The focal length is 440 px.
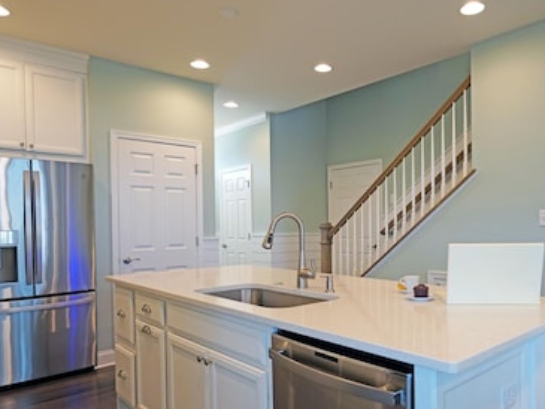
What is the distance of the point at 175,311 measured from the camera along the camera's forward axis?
227cm

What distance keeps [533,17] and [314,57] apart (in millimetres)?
1829

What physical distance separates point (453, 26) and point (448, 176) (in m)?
1.37

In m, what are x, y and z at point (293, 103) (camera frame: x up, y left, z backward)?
(1.29, -0.30, -5.80)

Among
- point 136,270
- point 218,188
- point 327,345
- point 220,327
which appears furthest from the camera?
point 218,188

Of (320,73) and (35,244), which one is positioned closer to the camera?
(35,244)

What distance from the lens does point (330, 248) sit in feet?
17.1

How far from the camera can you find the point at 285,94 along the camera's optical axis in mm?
5383

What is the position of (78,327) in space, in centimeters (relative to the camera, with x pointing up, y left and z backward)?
(-103, 159, -386)

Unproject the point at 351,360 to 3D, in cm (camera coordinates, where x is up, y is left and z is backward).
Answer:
(-47, -24, -130)

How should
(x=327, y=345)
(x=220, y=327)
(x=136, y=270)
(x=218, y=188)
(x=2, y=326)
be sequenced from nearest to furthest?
(x=327, y=345) → (x=220, y=327) → (x=2, y=326) → (x=136, y=270) → (x=218, y=188)

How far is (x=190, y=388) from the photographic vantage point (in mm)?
2125

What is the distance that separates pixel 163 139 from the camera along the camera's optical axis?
4568 mm

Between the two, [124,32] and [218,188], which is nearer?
[124,32]

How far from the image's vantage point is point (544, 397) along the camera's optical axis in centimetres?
146

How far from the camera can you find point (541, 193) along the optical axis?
3.16 m

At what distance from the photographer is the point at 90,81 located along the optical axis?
424 centimetres

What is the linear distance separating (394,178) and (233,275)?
2.39 m

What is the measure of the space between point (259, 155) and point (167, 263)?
2.63m

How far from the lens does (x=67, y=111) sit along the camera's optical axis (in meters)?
4.07

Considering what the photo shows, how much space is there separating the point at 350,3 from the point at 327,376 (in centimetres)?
262

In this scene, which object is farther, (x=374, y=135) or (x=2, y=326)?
(x=374, y=135)

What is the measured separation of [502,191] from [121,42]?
334cm
